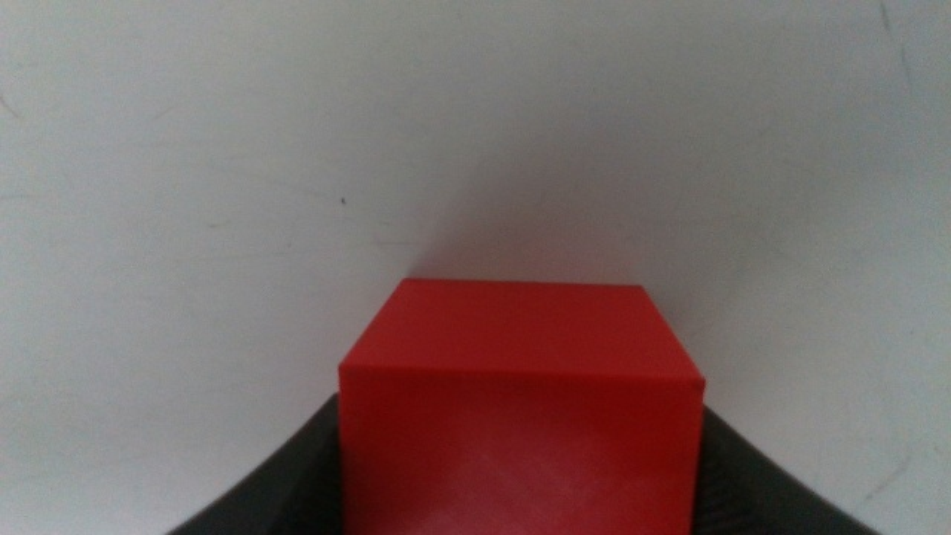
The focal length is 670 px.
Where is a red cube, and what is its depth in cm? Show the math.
Location: (523, 384)
Opposite edges: (339, 407), (702, 407)
Span in pixels = 702 - 339 = 363 px
True span ~ 5.0 cm
Depth = focal length * true span / span in pixels = 670 * 5.0 / 363 = 9.2 cm
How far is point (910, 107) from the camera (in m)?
0.13
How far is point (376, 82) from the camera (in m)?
0.13
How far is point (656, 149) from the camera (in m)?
0.13
